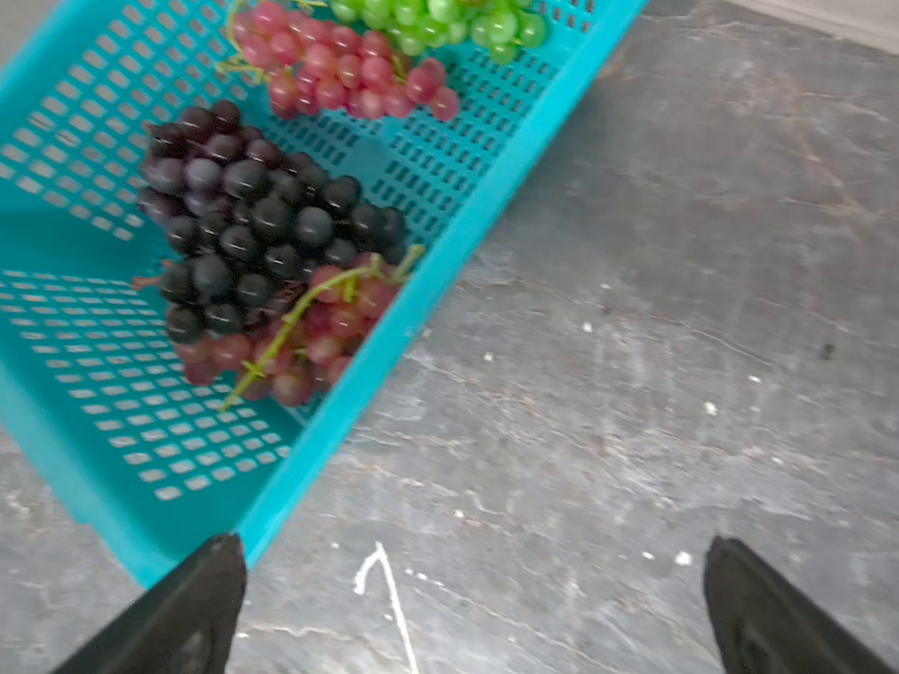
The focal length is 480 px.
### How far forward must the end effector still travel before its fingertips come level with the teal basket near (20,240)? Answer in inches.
around 7.1 in

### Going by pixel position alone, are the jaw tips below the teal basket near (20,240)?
yes

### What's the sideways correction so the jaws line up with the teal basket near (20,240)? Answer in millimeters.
left: 255 mm

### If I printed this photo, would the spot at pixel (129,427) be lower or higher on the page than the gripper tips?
higher

